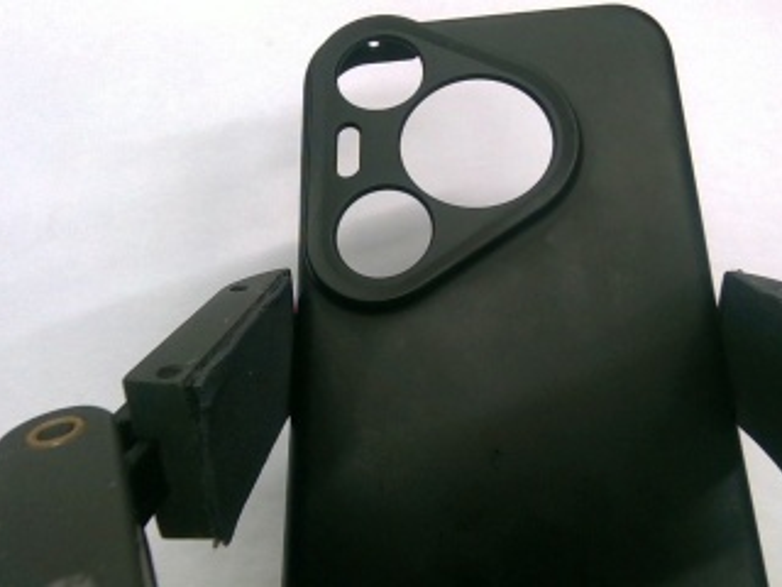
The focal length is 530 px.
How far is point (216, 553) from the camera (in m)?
0.125
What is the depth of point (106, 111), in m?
0.171
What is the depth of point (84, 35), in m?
0.183
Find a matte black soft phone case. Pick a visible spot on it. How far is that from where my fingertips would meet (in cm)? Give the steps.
Where the fingertips would meet: pixel (497, 324), depth ≈ 11.2 cm
Matte black soft phone case: pixel (516, 451), depth ≈ 8.8 cm
Forward = object depth − fingertip depth = 8.8 − 11.2 = -2.4 cm
Right of the fingertips ≈ 0.1 cm
Down from the fingertips ≈ 2.0 cm
Total distance = √(forward² + right² + down²) = √((-2.4)² + 0.1² + 2.0²) = 3.1 cm
